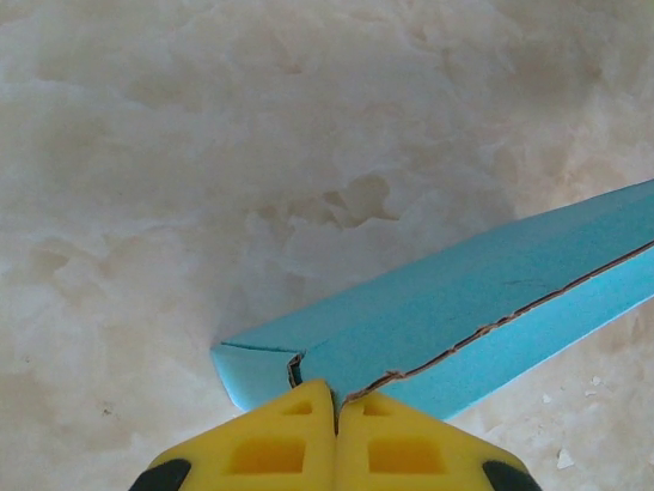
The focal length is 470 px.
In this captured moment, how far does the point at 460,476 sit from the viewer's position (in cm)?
6.1

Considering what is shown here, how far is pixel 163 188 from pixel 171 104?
0.040 m

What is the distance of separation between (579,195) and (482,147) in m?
0.087

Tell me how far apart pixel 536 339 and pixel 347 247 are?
0.468 feet

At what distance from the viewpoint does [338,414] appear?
79 millimetres

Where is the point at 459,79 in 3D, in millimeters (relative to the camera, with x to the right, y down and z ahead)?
(82, -102, 286)

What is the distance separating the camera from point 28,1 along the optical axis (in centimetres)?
19.8

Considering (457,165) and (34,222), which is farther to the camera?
(457,165)

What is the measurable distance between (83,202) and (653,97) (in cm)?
40.6

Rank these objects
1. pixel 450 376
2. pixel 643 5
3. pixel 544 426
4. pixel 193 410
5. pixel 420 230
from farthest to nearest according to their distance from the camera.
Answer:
pixel 643 5
pixel 544 426
pixel 420 230
pixel 193 410
pixel 450 376

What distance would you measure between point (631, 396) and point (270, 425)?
13.76 inches

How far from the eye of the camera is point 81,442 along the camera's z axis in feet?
0.646

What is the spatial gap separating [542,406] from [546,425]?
0.043 ft

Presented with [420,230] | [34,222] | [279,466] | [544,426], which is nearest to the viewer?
[279,466]

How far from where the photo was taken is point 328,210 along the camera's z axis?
0.247 metres

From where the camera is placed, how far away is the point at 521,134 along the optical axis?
303 millimetres

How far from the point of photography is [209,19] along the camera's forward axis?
0.228m

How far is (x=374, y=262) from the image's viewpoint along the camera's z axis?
256 millimetres

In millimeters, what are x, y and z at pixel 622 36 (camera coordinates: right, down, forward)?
(225, -159, 350)

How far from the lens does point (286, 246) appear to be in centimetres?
23.7

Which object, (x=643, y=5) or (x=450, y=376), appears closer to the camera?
(x=450, y=376)

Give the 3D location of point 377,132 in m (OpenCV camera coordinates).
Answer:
(0.028, -0.063, 0.261)

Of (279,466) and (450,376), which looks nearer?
(279,466)
